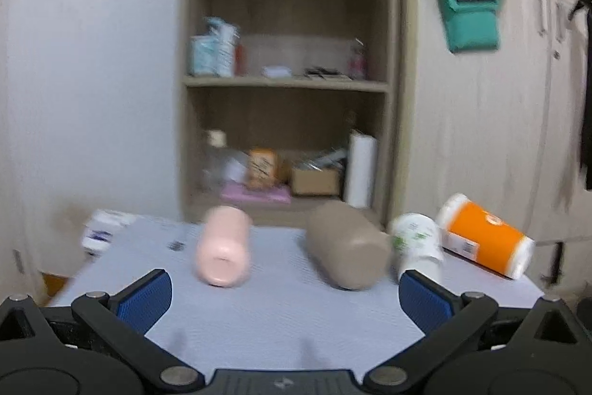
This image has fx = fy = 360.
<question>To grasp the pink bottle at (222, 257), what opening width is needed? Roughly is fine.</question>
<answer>2 in</answer>
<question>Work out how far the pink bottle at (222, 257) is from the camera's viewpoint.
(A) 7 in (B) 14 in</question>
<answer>(B)</answer>
